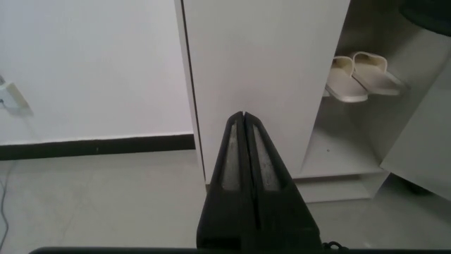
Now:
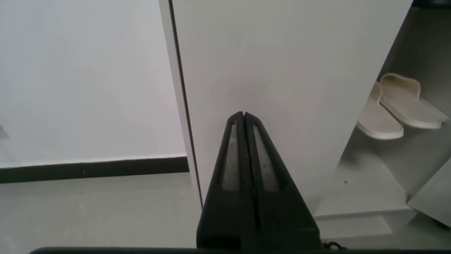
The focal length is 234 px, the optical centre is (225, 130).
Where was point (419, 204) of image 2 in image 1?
[390, 166]
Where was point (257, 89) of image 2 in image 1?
[246, 53]
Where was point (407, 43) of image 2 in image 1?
[378, 28]
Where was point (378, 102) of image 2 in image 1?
[351, 75]
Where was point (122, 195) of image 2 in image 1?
[132, 168]
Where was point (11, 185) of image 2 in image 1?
[33, 161]
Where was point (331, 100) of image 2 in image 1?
[304, 64]
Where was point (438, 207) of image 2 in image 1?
[402, 164]
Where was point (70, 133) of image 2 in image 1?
[87, 111]
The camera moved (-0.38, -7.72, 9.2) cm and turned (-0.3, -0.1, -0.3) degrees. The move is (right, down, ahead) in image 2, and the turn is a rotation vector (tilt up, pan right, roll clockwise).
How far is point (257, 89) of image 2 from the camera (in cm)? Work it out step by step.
Match in image 1: (246, 53)
Lens distortion: small
With the camera's turn undone = (246, 53) rotated by (0.3, 0.1, 0.3) degrees = (247, 52)
Shift in y = 52 − 89 = -37 px
Pixels from centre = 52 − 130 = -78 px
Depth = (focal length × move down − pixels from centre × move ahead) / shift = (234 × (-7.72) − (-78) × 9.2) / (-37) = (-1806.48 − (-717.6)) / (-37) = -1088.88 / (-37) = 29.4 cm
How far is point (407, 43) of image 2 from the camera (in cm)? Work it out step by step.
Match in image 1: (378, 28)
Lens distortion: small
With the camera's turn undone = (378, 28) rotated by (0.3, 0.1, 0.3) degrees = (379, 27)
Shift in x = 379 − 407 = -28 px
Pixels from centre = 379 − 225 = 154 px
Depth = (focal length × move right − pixels from centre × move ahead) / shift = (234 × (-0.38) − 154 × 9.2) / (-28) = (-88.92 − 1416.8) / (-28) = -1505.72 / (-28) = 53.8 cm
